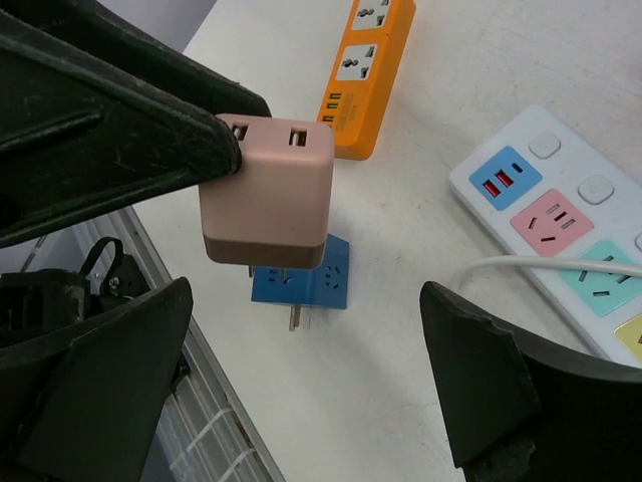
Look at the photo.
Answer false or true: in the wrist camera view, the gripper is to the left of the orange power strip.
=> true
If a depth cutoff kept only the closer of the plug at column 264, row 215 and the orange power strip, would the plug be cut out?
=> no
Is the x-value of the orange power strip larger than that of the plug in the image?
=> yes
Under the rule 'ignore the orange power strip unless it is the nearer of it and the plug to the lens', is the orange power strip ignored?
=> yes
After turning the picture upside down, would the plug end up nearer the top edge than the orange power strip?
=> yes
